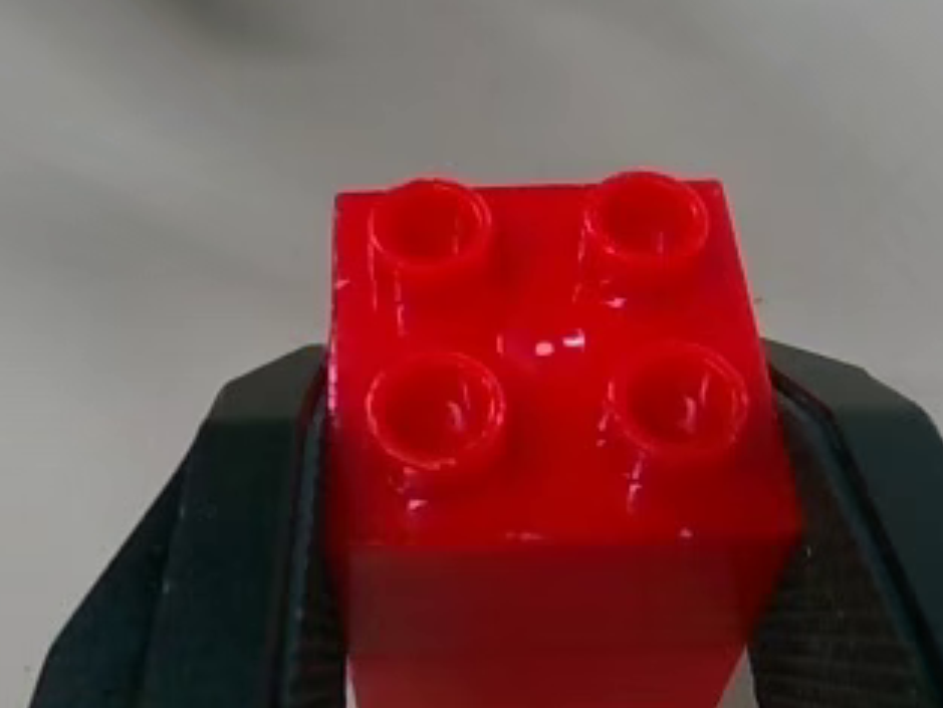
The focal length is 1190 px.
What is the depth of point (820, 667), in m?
0.071
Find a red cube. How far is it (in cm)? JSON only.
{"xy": [564, 525], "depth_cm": 7.3}
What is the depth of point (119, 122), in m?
0.162
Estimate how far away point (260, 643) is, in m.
0.061
